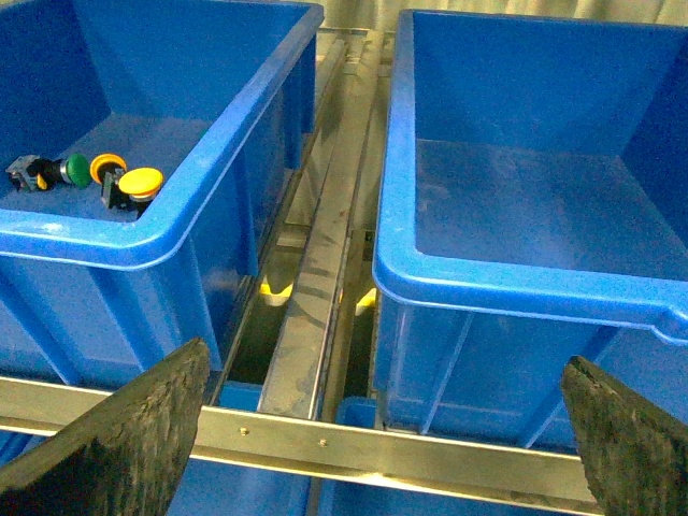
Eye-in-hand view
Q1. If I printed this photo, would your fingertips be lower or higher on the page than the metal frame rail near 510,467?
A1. higher

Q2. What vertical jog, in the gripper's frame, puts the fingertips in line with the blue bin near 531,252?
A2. down by 15.3 centimetres

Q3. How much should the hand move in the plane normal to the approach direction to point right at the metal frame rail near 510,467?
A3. right by 9.8 centimetres and down by 17.9 centimetres

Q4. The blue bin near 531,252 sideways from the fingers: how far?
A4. right by 19.8 centimetres

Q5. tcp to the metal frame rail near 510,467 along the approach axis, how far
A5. 9.4 centimetres

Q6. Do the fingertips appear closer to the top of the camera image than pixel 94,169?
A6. no

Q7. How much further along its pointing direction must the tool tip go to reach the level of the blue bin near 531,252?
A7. 33.6 centimetres

